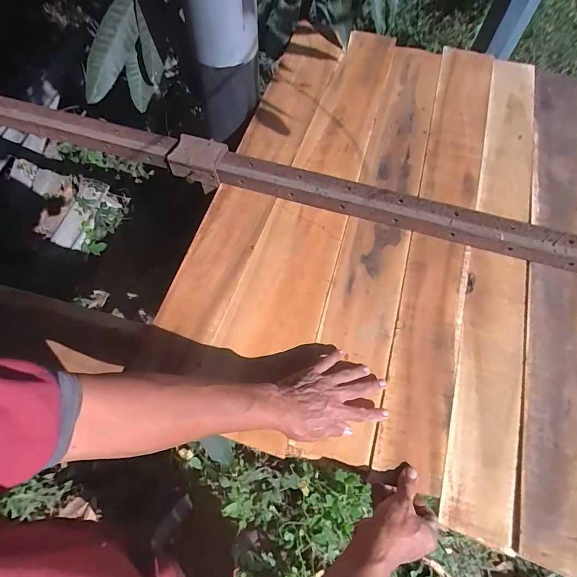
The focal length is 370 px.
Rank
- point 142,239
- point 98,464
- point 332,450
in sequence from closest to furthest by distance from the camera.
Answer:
point 332,450
point 98,464
point 142,239

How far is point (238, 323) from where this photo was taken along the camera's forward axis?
2.025 feet

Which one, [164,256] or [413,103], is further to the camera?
[164,256]

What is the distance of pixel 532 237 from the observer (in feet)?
2.19

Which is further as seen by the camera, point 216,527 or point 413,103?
point 216,527

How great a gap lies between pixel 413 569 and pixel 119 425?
3.639 ft

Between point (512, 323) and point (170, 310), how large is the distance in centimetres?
57.4

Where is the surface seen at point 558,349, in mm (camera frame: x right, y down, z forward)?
(433, 98, 588)

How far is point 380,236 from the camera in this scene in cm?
67.9

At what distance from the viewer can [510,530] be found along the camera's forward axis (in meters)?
0.48

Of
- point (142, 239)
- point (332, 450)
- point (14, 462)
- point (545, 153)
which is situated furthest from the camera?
point (142, 239)

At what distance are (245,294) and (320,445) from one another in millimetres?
271

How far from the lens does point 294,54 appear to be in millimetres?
960

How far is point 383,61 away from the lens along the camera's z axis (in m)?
0.96

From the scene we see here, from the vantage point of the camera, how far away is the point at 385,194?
69.7cm

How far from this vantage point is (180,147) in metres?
0.74

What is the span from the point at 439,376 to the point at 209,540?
0.94 m

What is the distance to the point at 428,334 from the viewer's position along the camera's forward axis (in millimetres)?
598

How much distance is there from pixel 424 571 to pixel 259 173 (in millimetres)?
1175

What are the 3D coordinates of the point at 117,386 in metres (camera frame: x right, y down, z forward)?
(-0.159, 0.091, 0.341)

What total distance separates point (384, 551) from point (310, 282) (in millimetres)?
395

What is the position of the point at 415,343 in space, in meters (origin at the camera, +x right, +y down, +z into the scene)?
(0.204, 0.088, 0.591)
